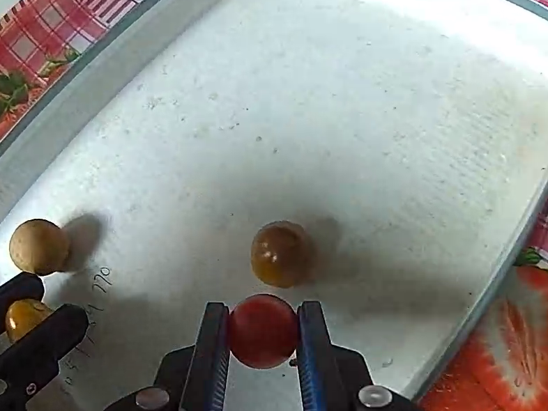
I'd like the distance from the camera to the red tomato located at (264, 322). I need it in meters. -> It's about 0.110 meters away.
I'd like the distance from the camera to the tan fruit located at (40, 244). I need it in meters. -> It's about 0.167 meters away.
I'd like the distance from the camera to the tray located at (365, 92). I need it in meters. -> It's about 0.183 meters away.
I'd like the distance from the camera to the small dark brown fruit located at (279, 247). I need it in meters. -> It's about 0.141 meters away.
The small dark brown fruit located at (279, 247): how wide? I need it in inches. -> Somewhere near 0.8 inches.
